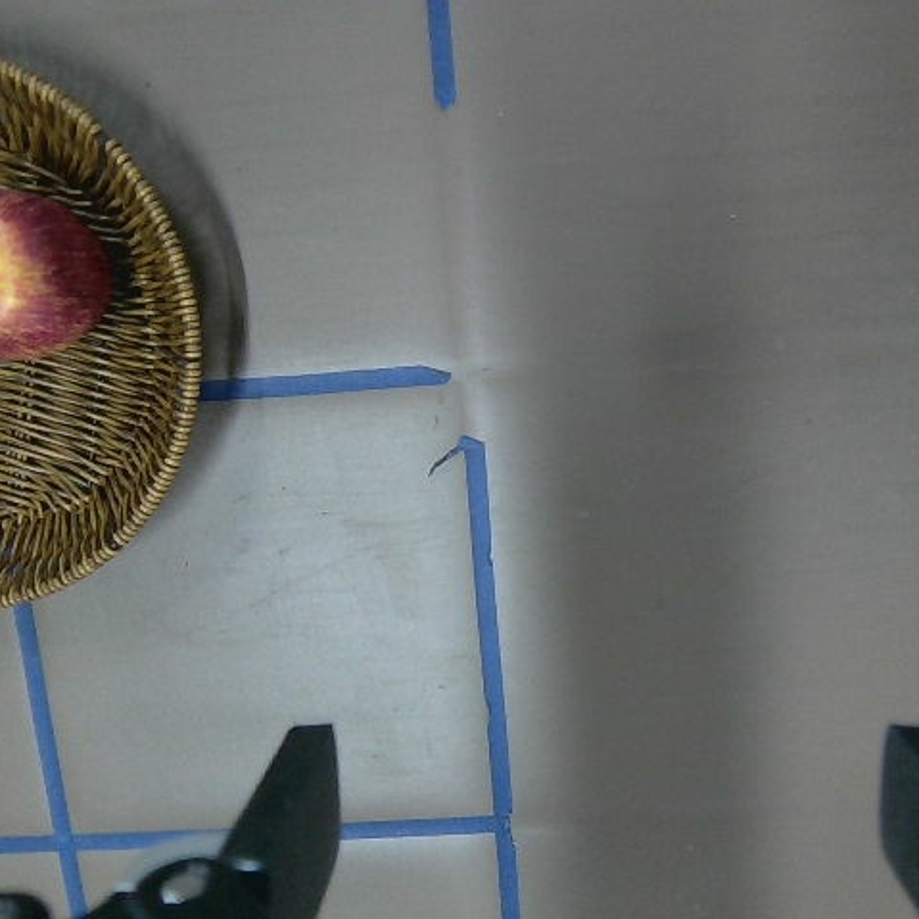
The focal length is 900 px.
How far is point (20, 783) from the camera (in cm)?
47.7
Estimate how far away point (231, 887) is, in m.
0.10
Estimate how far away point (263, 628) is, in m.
0.46
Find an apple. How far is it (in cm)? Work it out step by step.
Pixel: (10, 271)
Endpoints: (12, 190), (12, 359)
Size in the image = 359 - 190 = 169 px
Actual size: about 7.0 cm
Depth = focal length * actual size / size in the image = 900 * 7.0 / 169 = 37.3 cm
